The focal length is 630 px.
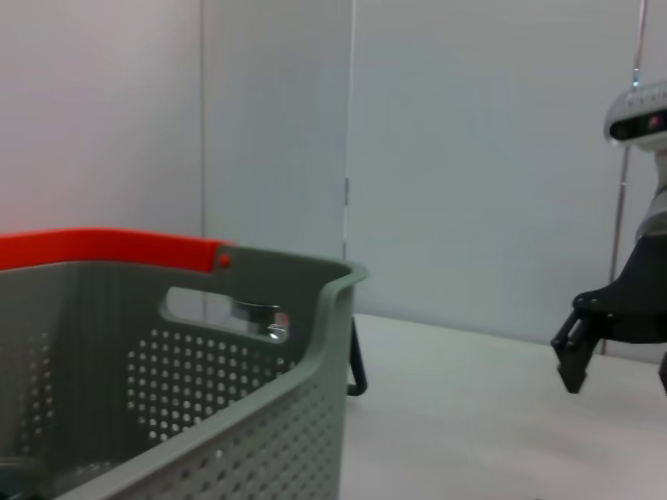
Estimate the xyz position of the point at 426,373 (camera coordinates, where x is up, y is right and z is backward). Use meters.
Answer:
(-0.139, 0.116, -0.743)

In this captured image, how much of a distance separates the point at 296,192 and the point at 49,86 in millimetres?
382

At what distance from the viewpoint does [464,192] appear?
89.3cm

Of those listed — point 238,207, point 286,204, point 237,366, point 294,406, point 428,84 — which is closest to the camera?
point 294,406

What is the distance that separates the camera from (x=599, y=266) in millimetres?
831

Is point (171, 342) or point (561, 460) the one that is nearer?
point (171, 342)

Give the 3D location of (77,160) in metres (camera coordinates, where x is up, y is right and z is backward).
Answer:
(0.074, -0.196, -0.503)

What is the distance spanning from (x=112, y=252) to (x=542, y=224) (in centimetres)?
58.7

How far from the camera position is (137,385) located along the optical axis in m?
0.483

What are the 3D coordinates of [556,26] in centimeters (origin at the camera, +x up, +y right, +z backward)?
(28.9, 28.9, -81.1)

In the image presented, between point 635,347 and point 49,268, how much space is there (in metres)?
0.702

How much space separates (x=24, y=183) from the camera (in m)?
0.465

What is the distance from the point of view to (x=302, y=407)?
0.316m

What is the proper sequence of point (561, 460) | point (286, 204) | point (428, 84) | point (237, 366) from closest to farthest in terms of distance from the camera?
point (237, 366), point (561, 460), point (286, 204), point (428, 84)

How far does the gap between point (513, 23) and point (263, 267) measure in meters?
0.586

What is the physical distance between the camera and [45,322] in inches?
18.18

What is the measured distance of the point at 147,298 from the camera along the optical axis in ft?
1.558

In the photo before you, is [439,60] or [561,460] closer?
[561,460]

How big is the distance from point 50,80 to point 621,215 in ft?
2.211

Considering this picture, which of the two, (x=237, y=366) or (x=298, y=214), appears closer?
(x=237, y=366)

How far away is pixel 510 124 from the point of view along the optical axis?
33.57 inches

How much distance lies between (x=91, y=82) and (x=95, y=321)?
188 mm

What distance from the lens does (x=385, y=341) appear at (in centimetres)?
85.6
